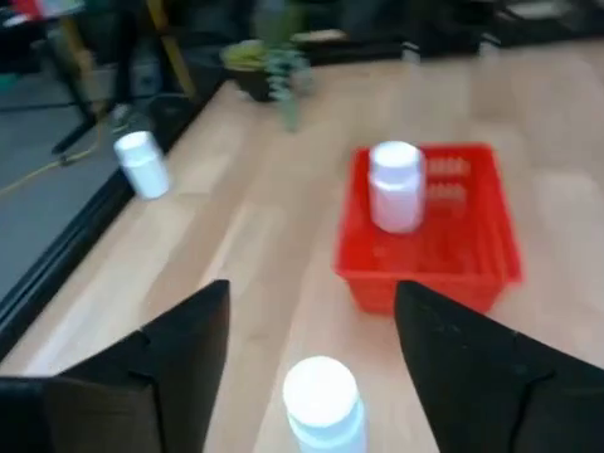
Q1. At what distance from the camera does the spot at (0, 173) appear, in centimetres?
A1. 248.4 centimetres

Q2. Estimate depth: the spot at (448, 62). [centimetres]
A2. 61.5 centimetres

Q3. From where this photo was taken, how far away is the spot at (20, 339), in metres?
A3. 0.344 metres

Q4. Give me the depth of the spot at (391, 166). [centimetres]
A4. 32.6 centimetres

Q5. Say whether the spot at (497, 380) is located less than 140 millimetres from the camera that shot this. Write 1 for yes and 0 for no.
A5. 1

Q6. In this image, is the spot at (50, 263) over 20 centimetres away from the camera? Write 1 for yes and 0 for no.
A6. 1

